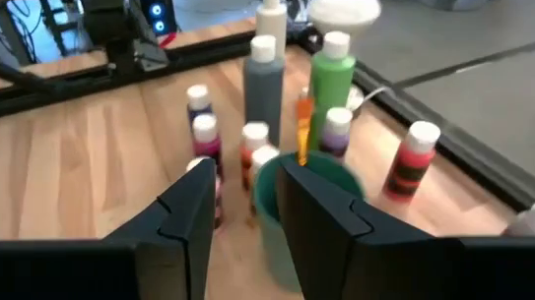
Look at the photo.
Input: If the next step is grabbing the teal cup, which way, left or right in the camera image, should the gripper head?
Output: Right.
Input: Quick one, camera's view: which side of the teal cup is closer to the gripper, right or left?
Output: Left.
